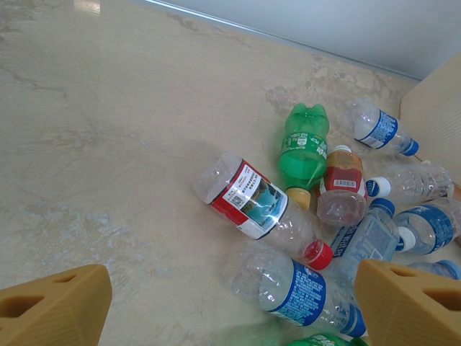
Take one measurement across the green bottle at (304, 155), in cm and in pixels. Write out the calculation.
Physical span ≈ 5.8 cm
Edge pixels: (280, 154), (326, 157)
Span in pixels = √((326 - 280)² + (157 - 154)²) = 46 px
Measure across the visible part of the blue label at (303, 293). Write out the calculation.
Physical span ≈ 5.2 cm
Edge pixels: (291, 319), (314, 271)
Span in pixels = √((314 - 291)² + (319 - 271)²) = 53 px
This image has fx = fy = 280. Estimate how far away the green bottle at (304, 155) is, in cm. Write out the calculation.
Depth = focal length × physical span / span in pixels = 280 × 5.8 / 46 = 35.3 cm
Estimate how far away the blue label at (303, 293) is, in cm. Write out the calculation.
Depth = focal length × physical span / span in pixels = 280 × 5.2 / 53 = 27.5 cm
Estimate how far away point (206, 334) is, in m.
0.266
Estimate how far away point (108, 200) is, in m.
0.286
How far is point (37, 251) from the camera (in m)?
0.244
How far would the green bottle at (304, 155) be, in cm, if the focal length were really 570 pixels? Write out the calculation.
Depth = focal length × physical span / span in pixels = 570 × 5.8 / 46 = 71.9 cm
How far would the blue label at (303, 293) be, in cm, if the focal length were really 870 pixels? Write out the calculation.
Depth = focal length × physical span / span in pixels = 870 × 5.2 / 53 = 85.4 cm
